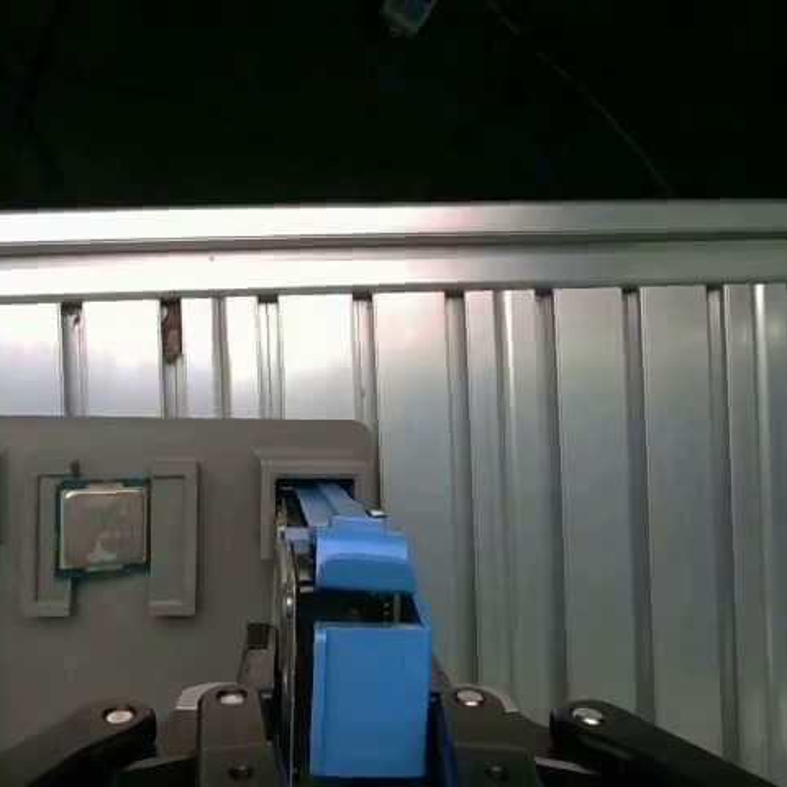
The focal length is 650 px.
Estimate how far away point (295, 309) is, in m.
0.27
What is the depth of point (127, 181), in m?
1.09
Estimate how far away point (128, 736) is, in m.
0.10
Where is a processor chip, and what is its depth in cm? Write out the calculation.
Position in the image: (100, 515)
Opposite edges: (101, 573), (103, 481)
Apparent size = √((103 - 101)² + (573 - 481)²) = 92 px
Real size ≈ 3.5 cm
Depth = focal length × real size / apparent size = 650 × 3.5 / 92 = 24.7 cm
